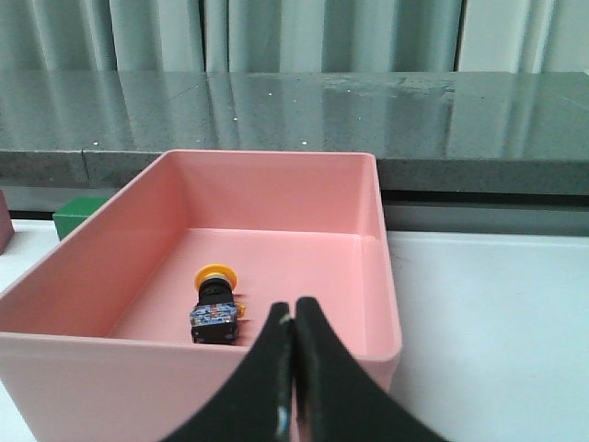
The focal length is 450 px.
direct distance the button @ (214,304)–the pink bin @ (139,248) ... 11.4 centimeters.
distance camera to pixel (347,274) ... 46.5 centimeters.
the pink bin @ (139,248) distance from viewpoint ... 44.1 centimeters.
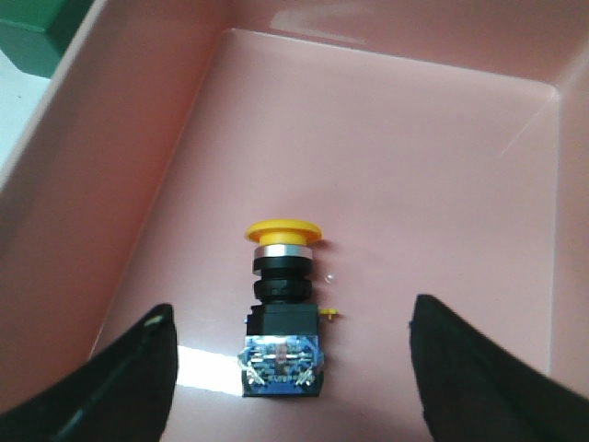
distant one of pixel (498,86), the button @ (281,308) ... Pixel (498,86).
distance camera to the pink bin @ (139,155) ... 23.6 centimeters.
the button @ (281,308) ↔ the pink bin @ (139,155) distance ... 10.8 centimeters.
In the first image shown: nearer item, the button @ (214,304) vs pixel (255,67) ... The button @ (214,304).
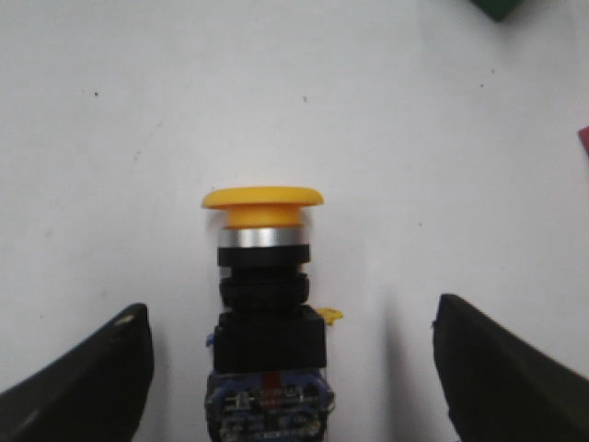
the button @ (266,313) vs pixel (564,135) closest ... The button @ (266,313).
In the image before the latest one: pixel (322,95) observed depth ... 28.7 centimeters.
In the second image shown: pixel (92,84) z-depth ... 18.9 centimeters.
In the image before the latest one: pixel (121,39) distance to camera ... 20.3 centimeters.
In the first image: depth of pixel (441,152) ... 52.6 centimeters.
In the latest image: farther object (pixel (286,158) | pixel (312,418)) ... Pixel (286,158).
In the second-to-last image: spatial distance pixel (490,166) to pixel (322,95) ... 10.9 centimeters.
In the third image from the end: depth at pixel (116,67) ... 116.3 centimeters.
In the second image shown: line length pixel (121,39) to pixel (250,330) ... 14.2 centimeters.
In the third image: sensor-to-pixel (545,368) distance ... 8.0 centimeters.
